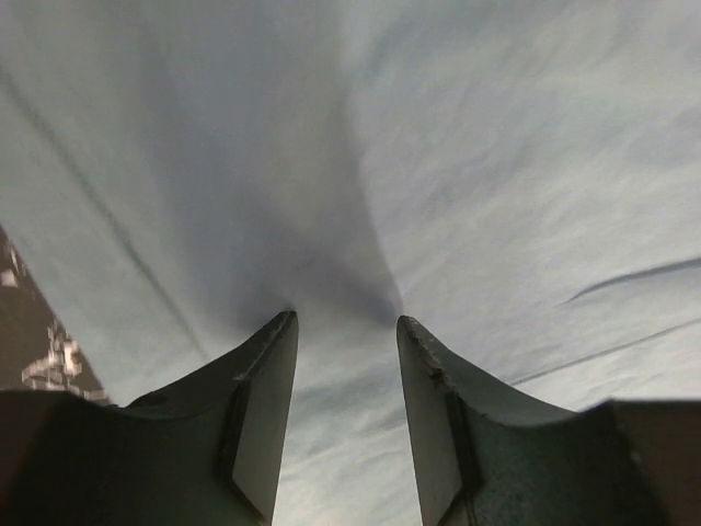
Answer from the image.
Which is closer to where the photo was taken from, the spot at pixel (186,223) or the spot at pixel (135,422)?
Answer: the spot at pixel (135,422)
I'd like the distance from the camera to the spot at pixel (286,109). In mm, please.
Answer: about 114 mm
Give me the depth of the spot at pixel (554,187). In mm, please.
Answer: about 139 mm
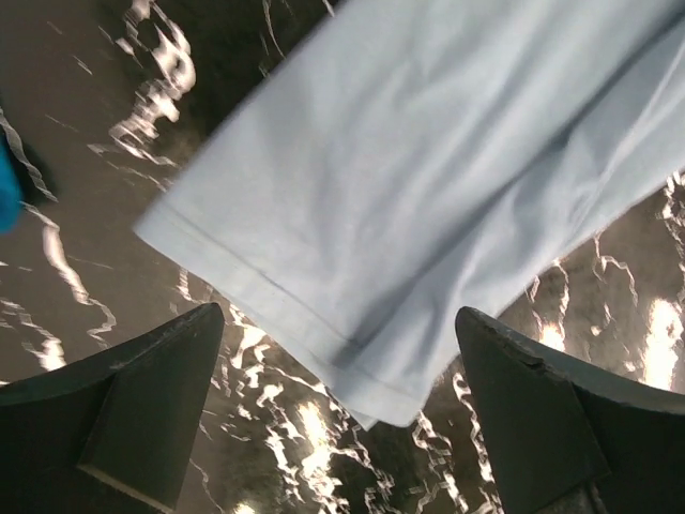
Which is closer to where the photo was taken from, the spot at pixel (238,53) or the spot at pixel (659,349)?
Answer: the spot at pixel (238,53)
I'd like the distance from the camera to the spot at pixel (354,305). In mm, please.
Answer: about 272 mm
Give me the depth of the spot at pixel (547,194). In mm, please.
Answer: about 252 mm
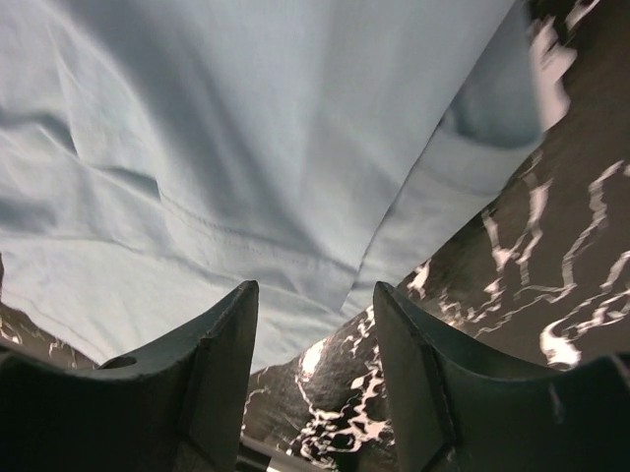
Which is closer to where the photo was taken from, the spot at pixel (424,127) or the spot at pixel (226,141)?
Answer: the spot at pixel (424,127)
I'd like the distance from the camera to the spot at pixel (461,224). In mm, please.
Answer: about 183 mm
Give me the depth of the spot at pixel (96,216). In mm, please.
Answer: about 246 mm
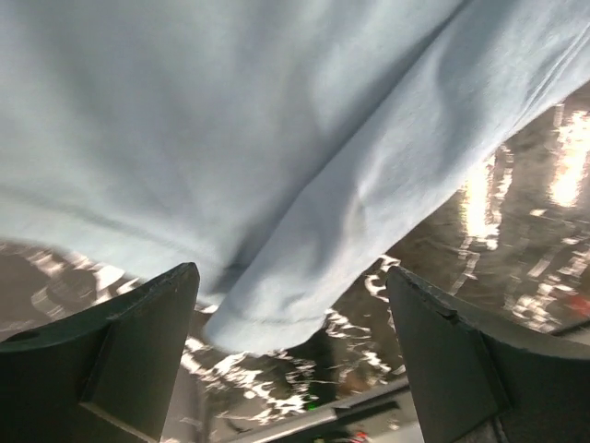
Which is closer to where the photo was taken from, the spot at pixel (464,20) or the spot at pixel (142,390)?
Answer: the spot at pixel (142,390)
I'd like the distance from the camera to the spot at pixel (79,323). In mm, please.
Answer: about 81 mm
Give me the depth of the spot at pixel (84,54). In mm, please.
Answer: about 112 mm
